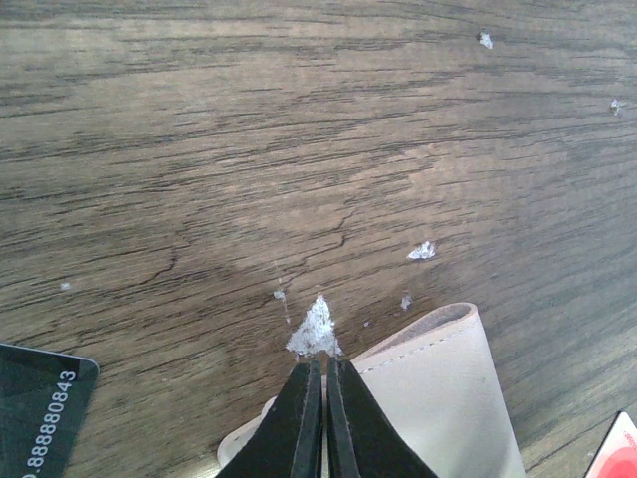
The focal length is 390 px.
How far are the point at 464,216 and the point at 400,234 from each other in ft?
0.09

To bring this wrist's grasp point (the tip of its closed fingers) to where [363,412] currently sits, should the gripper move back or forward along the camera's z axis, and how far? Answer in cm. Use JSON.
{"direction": "back", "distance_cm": 2.9}

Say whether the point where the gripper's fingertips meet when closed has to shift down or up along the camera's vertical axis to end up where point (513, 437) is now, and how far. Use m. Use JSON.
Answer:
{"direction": "down", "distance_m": 0.027}

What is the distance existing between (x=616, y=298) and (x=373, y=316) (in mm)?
125

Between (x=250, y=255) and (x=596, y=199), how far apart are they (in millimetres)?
146

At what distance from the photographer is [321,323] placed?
0.11m

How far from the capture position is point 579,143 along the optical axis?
0.15 meters

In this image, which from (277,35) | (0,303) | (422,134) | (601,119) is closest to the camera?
(0,303)

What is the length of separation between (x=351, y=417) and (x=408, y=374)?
0.142 feet

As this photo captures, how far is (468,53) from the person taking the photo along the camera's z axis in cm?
12.7

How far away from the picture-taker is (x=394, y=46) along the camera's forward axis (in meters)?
0.12

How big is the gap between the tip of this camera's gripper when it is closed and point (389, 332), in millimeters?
31

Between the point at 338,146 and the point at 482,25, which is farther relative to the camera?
the point at 482,25

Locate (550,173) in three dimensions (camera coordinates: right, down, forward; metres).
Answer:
(0.086, -0.026, 0.146)

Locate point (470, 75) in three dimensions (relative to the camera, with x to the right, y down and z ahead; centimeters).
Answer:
(4.9, -5.5, 12.8)

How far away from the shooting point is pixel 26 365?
0.08 metres

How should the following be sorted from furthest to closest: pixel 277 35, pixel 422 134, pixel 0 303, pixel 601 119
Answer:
pixel 601 119, pixel 422 134, pixel 277 35, pixel 0 303

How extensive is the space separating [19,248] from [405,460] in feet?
0.27

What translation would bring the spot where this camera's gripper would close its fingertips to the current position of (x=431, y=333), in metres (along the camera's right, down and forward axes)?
(0.029, -0.010, 0.012)

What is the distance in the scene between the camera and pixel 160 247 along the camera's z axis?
0.09m

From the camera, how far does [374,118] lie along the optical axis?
11.3 cm

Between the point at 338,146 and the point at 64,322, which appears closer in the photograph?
the point at 64,322

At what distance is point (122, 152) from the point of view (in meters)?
0.09

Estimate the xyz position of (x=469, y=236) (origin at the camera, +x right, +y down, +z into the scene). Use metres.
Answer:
(0.049, -0.002, 0.130)

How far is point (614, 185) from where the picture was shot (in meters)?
0.16

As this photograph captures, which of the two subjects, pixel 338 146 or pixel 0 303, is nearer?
pixel 0 303

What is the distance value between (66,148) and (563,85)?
16.6cm
